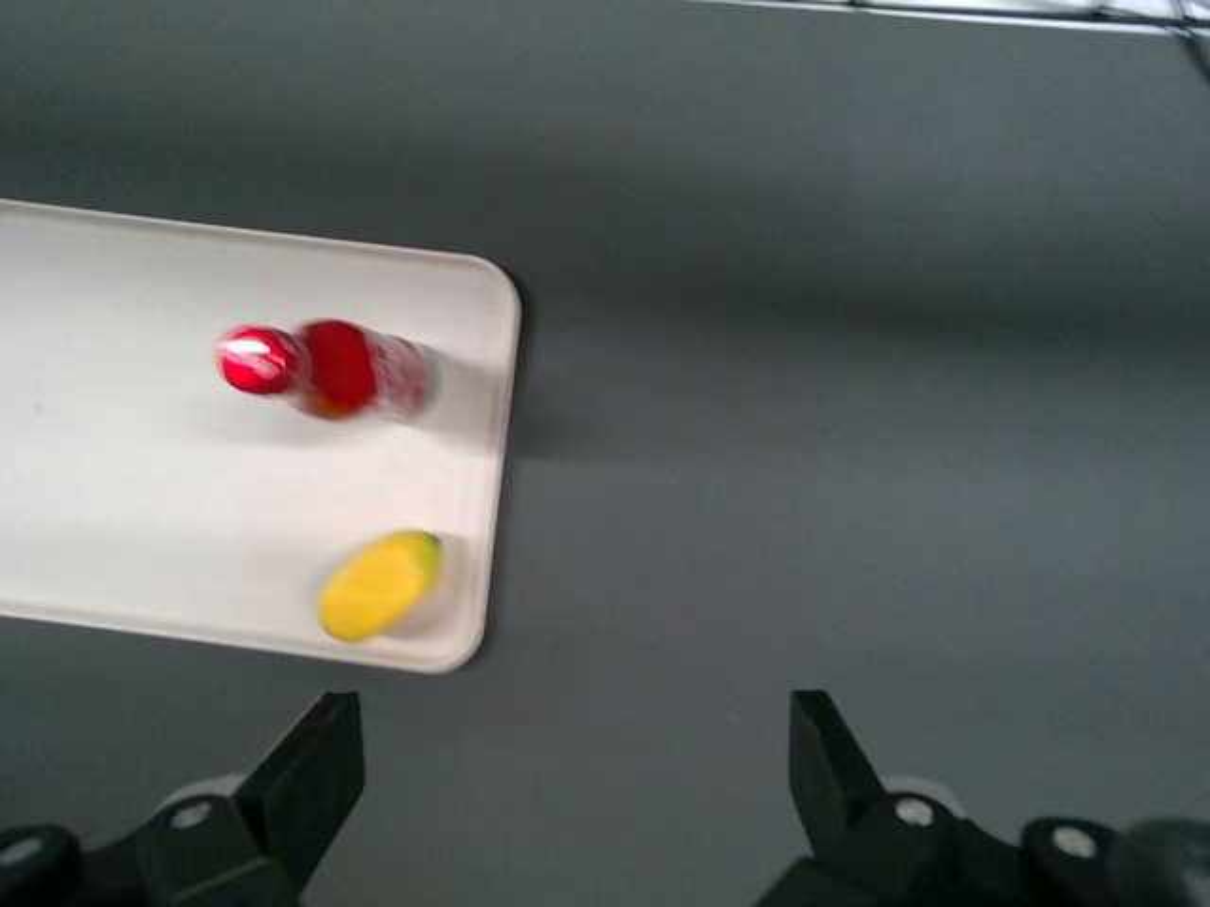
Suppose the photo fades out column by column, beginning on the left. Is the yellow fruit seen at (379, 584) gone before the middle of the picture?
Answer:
yes
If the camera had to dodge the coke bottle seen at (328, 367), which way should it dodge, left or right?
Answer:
right
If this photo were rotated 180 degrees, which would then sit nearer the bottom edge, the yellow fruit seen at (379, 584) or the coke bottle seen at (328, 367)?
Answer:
the coke bottle
